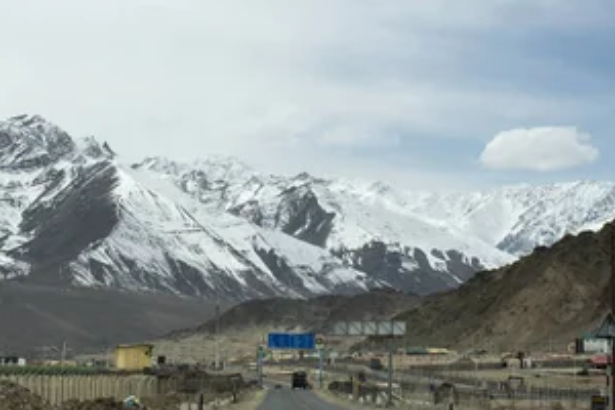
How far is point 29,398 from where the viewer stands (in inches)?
2427

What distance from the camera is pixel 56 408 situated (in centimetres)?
6755

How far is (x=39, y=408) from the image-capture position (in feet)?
199

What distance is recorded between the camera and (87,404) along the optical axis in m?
76.6

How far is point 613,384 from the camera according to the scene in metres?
49.7
